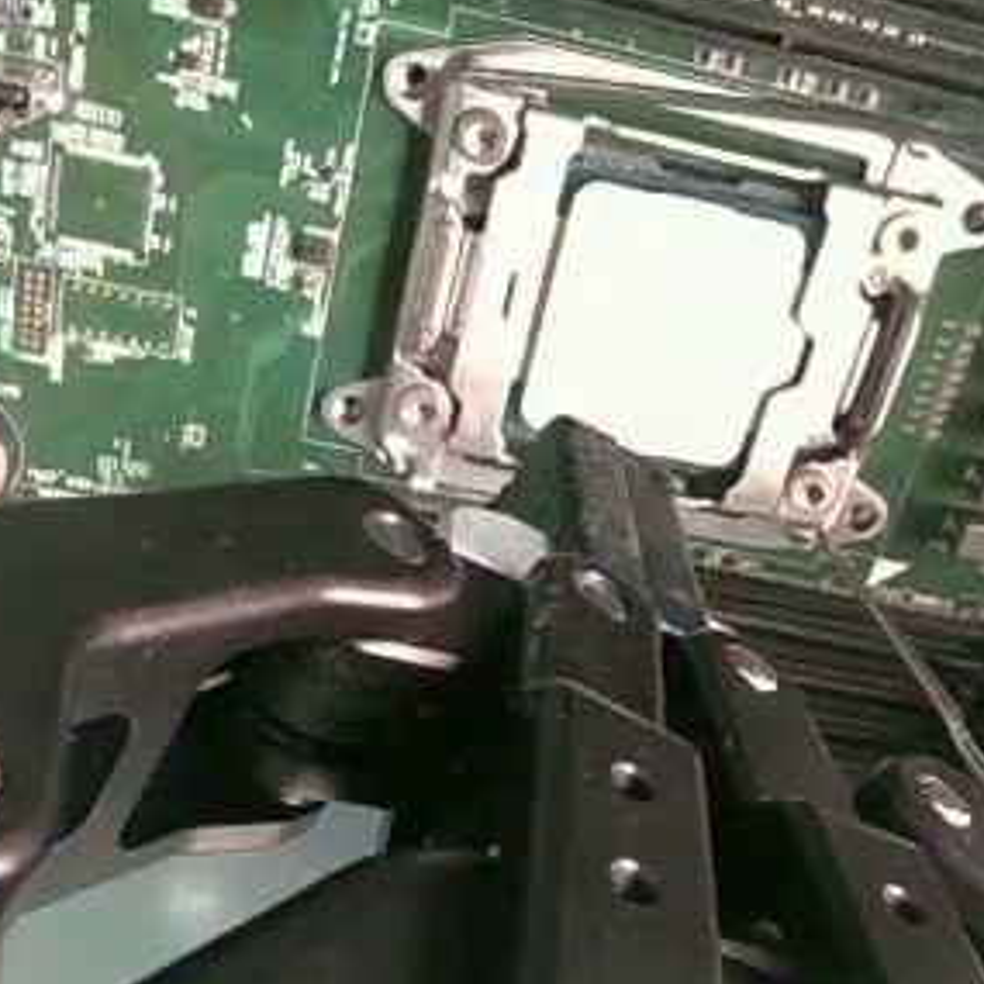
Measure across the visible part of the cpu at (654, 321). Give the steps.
Actual size ≈ 4.5 cm
Opposite edges: (543, 291), (800, 362)
Size in pixels = √((800 − 543)² + (362 − 291)²) = 267 px
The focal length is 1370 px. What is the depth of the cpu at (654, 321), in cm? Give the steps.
Depth = focal length × actual size ÷ size in pixels = 1370 × 4.5 ÷ 267 = 23.1 cm
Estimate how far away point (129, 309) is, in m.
0.23
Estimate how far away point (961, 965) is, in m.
0.09
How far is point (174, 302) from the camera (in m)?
0.23
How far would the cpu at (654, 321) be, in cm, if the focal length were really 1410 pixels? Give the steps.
Depth = focal length × actual size ÷ size in pixels = 1410 × 4.5 ÷ 267 = 23.8 cm
